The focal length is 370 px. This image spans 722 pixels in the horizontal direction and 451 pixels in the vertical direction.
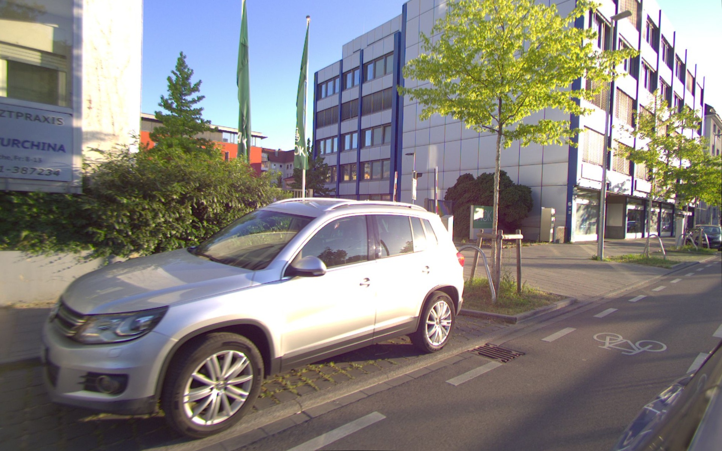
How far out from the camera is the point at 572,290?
7838 millimetres

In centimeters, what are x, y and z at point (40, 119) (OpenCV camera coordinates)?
(-449, -139, 529)

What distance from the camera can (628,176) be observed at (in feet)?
84.1

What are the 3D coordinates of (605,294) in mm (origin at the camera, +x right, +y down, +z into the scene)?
(5219, 1464, 7796)

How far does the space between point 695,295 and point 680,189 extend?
1585 cm

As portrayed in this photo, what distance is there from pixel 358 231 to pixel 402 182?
26919mm

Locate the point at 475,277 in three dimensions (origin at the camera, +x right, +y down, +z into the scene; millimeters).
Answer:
(2349, 1059, 7342)

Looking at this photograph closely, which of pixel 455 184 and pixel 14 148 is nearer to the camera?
pixel 14 148

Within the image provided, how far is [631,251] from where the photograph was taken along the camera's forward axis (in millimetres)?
15639

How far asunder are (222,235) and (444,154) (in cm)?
2493

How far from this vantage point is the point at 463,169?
84.8 ft

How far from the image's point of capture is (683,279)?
9959mm

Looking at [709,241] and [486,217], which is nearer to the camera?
[486,217]

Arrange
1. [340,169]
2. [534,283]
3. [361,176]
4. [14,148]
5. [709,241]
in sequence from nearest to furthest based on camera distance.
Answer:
1. [14,148]
2. [534,283]
3. [709,241]
4. [361,176]
5. [340,169]

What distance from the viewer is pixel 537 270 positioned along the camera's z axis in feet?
32.4

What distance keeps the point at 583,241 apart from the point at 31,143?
2256cm

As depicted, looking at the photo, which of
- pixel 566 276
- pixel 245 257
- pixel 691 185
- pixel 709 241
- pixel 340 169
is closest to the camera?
pixel 245 257

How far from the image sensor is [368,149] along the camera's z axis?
38.2 metres

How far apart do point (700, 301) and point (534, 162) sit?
53.2ft

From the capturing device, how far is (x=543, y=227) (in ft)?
64.6

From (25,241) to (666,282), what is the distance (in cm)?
1325

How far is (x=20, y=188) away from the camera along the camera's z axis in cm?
524
